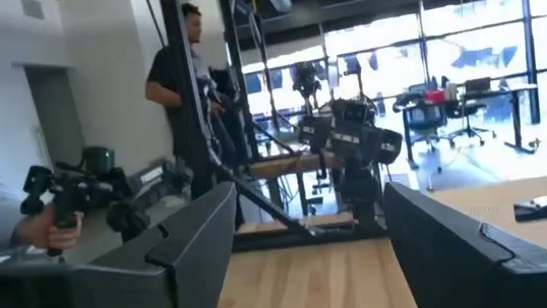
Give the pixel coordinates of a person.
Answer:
(165, 70)

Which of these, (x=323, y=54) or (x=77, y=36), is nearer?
(x=77, y=36)

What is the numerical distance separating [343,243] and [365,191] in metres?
0.133

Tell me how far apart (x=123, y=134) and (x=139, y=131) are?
0.219m

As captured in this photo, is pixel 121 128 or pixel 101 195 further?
pixel 121 128

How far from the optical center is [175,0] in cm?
72.5

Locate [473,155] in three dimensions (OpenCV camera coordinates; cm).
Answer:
(243.2, 1.3, 392.7)

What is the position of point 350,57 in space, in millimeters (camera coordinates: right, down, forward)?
(1092, -1371, 4633)

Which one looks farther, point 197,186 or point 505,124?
point 505,124

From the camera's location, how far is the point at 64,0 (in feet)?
13.070

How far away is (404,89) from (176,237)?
4.906 metres

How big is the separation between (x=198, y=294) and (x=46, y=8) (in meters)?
5.002

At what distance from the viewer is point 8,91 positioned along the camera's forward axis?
3531 millimetres

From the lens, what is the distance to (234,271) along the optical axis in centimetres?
74.0

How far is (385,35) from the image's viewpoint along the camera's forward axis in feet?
14.708

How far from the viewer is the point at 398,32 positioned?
443.8cm

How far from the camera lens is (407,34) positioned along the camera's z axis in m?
4.414

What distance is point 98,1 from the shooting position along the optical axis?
3.911 metres
